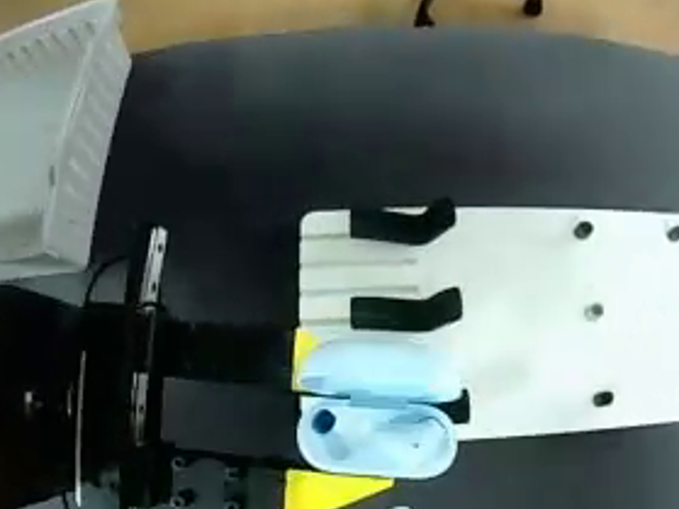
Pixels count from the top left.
> How far would I have to move to get from point (285, 247) to point (575, 276) in a straight line? (Unit: mm) Digits only.
205
> Checking: how far is point (468, 171) from my camera right now? (Unit: mm) Digits only.
375
> What is the distance between the camera and point (502, 157)? (Unit: mm) Digits only.
377
> In this picture, how far from the camera is point (288, 427)? (Unit: mm) Digits only.
323
> Point (551, 502) is how far from the camera? (Unit: mm) Digits only.
286
> camera to point (587, 286) distance pls
(Unit: mm) Digits only.
329
> How far is point (285, 247) from me, looking through this camera? (Unit: mm) Digits only.
369
> Range to point (575, 276)? (Unit: mm) Digits only.
332
